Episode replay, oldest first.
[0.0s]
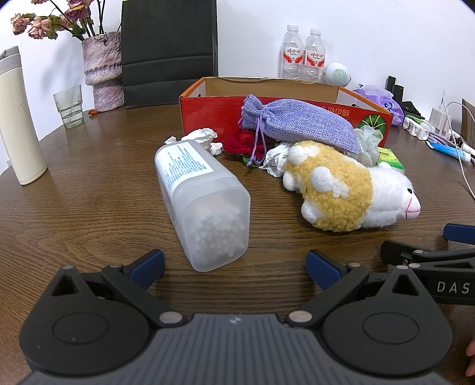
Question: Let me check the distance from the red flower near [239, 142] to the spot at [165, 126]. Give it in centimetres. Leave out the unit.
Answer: 20.0

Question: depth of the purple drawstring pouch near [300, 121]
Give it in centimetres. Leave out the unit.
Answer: 20.2

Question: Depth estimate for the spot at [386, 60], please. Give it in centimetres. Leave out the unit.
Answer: 50.5

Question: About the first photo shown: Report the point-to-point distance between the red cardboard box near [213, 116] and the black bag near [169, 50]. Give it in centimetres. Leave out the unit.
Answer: 32.6

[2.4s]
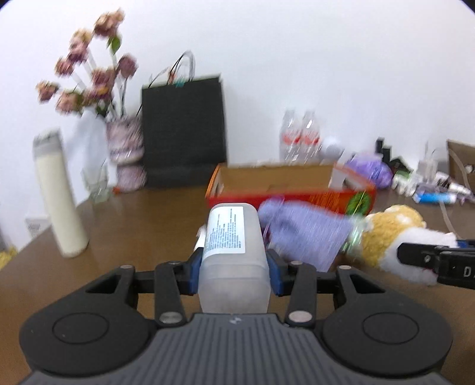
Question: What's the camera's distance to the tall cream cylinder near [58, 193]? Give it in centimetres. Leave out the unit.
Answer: 28.9

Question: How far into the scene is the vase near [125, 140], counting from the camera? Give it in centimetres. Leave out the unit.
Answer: 60.9

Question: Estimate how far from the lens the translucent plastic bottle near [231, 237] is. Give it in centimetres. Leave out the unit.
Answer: 13.1

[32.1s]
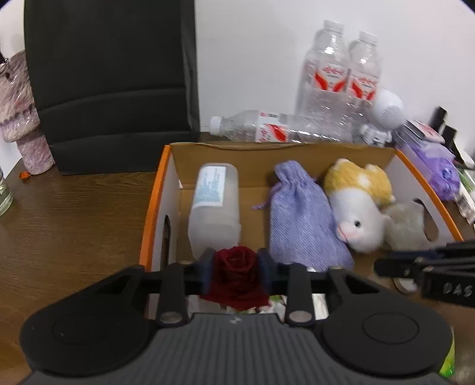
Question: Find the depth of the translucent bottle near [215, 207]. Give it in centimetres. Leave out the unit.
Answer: 18.4

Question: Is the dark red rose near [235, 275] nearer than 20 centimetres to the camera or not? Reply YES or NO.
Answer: YES

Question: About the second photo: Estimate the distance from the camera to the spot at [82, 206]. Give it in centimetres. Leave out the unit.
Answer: 56.0

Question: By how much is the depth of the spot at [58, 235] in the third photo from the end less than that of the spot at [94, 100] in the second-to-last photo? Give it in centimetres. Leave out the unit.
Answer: 35.9

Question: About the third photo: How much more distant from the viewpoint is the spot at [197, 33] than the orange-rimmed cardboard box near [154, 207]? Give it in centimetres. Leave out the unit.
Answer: 9.8

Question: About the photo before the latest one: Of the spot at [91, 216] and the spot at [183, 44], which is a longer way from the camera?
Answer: spot at [183, 44]

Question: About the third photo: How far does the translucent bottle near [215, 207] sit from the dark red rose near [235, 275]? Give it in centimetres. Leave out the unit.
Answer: 6.7

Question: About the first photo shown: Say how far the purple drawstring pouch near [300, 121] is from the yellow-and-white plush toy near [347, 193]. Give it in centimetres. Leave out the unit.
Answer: 9.3

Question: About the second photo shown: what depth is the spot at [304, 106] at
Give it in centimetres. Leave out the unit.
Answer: 67.9

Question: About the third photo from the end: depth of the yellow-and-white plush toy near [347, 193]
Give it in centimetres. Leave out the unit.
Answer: 14.6

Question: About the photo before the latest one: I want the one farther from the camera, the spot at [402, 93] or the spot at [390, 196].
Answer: spot at [402, 93]

